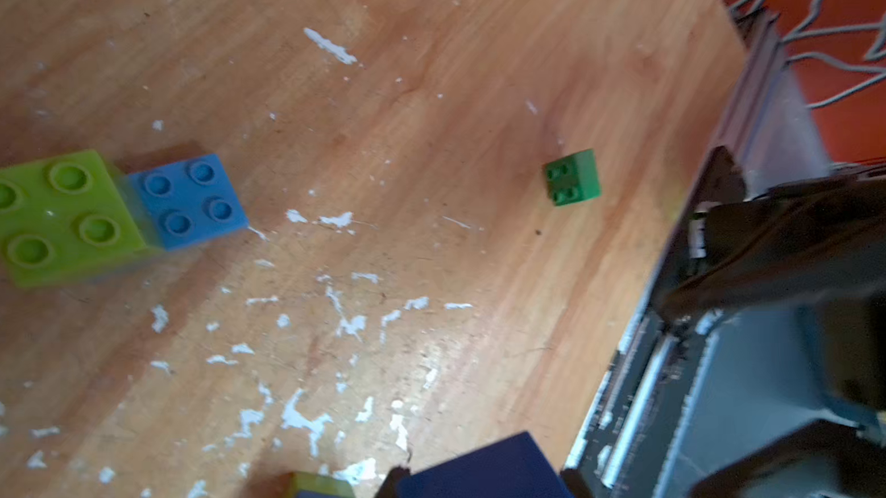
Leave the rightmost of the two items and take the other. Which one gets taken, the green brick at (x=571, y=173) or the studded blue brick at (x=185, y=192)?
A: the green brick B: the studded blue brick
B: the studded blue brick
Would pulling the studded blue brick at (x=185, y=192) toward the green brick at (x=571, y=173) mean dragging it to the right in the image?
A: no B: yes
B: yes
